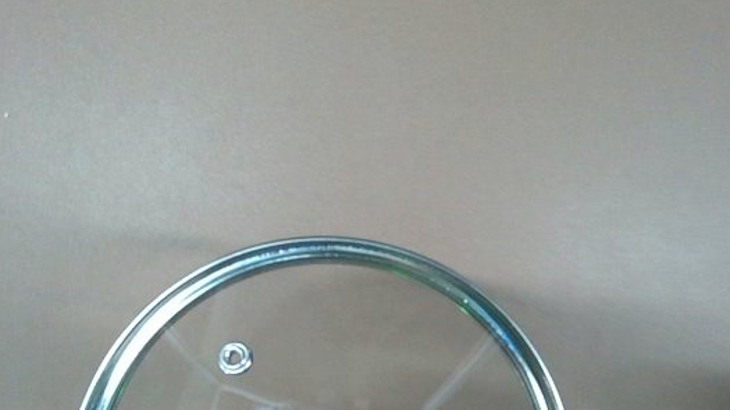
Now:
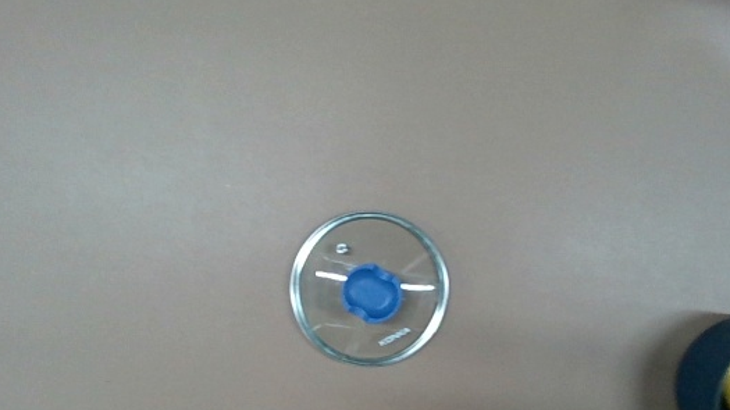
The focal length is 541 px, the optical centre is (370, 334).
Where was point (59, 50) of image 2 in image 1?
out of view
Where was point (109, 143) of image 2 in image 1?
out of view
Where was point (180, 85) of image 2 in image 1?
out of view
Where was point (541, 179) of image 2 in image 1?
[609, 112]
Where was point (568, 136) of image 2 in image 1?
[662, 30]
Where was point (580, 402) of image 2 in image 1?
out of view
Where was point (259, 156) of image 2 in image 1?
[63, 44]
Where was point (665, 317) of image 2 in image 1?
out of view
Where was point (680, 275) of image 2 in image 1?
out of view
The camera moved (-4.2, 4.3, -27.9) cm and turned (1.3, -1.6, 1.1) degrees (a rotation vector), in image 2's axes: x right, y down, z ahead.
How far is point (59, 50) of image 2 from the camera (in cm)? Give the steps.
Same point in image 1: out of view, so can't triangulate
Depth ≈ 55.4 cm
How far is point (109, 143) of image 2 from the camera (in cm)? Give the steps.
Same point in image 1: out of view, so can't triangulate
Depth ≈ 56.8 cm
